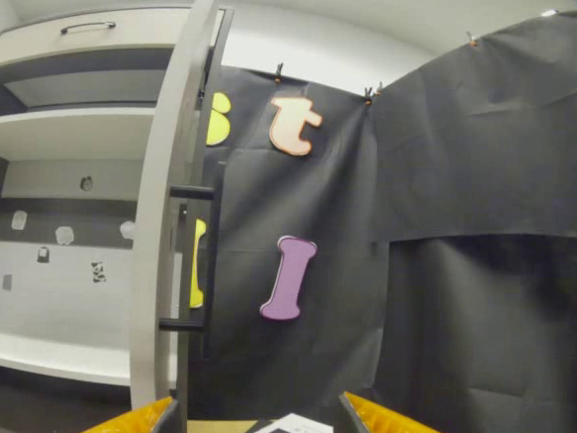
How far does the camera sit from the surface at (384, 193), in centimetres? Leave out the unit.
103.3

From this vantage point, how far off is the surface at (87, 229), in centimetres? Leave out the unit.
60.7

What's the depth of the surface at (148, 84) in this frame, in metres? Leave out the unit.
0.581

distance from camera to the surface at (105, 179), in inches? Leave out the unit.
25.2

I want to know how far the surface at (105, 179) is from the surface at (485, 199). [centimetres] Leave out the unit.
88.5

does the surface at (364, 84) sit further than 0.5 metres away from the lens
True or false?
true

